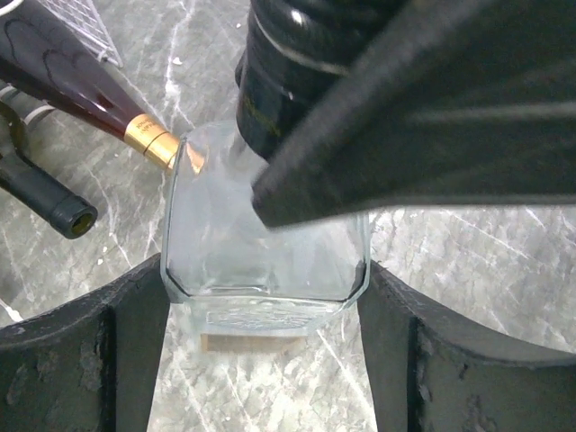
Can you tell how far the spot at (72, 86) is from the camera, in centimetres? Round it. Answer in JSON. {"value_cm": 31}
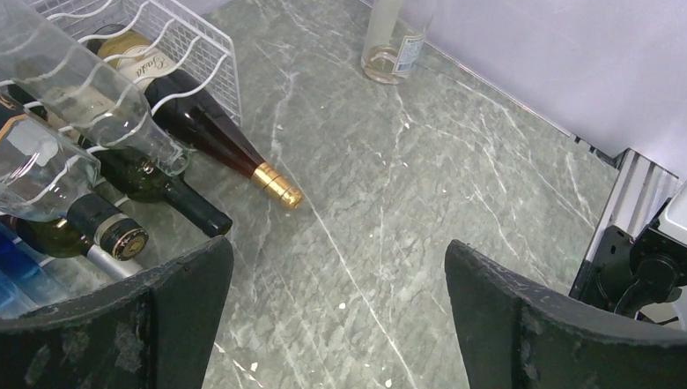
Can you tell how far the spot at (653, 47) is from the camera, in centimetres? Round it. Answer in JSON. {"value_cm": 54}
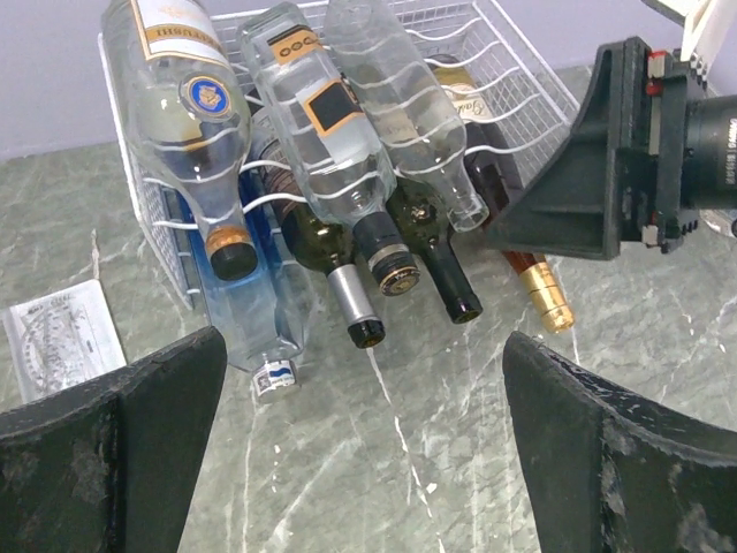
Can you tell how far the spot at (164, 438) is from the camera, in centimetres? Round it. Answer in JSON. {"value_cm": 11}
